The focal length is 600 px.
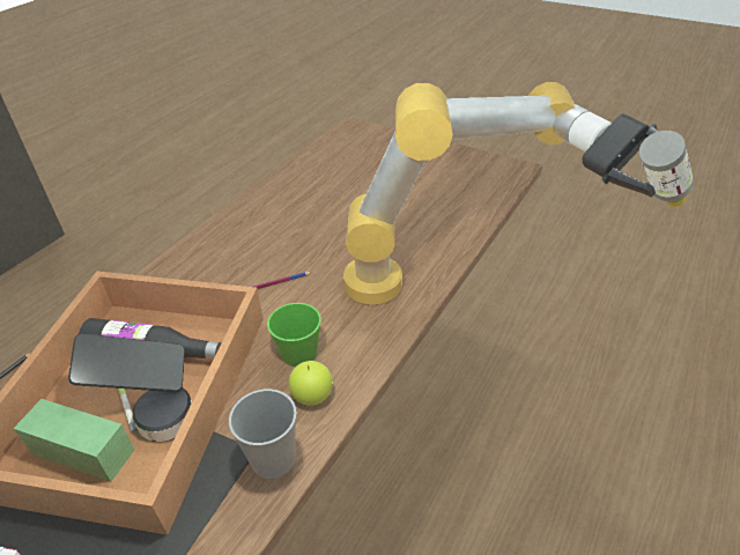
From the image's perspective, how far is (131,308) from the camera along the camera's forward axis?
109.9cm

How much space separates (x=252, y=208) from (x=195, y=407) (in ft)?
1.98

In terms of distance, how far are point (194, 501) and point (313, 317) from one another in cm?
32.9

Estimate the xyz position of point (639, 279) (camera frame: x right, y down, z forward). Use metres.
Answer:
(0.949, 0.006, 2.103)

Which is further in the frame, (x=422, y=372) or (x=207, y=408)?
(x=422, y=372)

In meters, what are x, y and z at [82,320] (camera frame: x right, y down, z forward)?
(-0.491, 0.074, 1.022)

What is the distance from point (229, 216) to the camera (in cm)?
131.7

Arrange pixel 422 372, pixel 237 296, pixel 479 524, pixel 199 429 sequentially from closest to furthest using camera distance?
pixel 199 429
pixel 237 296
pixel 479 524
pixel 422 372

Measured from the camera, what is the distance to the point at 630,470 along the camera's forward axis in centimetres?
155.3

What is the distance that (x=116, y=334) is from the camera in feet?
3.18

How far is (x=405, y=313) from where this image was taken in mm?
1072

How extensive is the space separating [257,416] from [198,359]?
21.4cm

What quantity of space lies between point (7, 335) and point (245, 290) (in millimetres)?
1402

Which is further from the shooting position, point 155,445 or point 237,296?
point 237,296

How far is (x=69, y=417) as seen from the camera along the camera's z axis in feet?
2.76

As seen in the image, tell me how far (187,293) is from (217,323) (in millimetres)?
74

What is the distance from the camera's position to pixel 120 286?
1.06 metres

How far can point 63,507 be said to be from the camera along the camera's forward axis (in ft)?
2.56

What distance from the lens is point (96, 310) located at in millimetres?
1058

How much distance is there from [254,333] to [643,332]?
1.39 meters

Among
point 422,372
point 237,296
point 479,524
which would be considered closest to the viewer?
point 237,296

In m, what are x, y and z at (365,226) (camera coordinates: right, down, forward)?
(-0.007, -0.085, 0.983)

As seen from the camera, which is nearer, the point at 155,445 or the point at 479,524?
the point at 155,445
